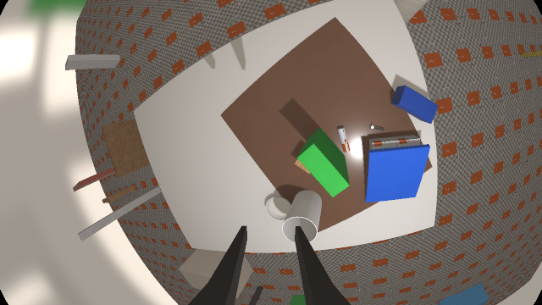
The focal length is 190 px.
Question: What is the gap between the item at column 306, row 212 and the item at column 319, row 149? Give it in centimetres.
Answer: 8.0 centimeters

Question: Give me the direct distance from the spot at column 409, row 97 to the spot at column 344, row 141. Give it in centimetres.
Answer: 15.9 centimeters

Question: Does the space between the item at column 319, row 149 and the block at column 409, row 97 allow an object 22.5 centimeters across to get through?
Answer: No

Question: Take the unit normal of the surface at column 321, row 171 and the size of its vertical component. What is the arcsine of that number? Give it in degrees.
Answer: 90 degrees

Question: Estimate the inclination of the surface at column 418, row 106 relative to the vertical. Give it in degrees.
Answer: 90 degrees

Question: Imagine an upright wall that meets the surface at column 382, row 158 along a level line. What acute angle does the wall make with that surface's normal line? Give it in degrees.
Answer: 21 degrees

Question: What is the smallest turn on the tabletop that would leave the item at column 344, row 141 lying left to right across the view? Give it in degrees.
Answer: 70 degrees

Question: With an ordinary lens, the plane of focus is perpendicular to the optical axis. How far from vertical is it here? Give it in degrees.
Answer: 65 degrees

